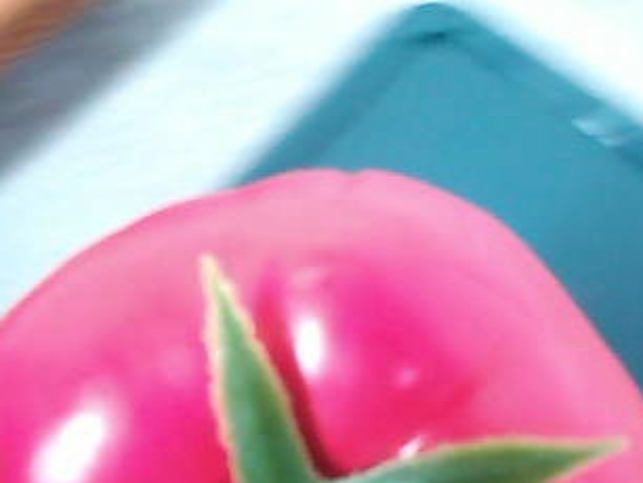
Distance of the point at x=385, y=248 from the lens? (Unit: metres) 0.09 metres
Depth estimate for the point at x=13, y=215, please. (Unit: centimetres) 30 centimetres
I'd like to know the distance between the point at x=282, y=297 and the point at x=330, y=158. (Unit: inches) 9 inches
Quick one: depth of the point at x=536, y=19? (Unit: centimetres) 32 centimetres
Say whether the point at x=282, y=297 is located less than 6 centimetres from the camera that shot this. No
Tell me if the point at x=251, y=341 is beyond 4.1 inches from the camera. No
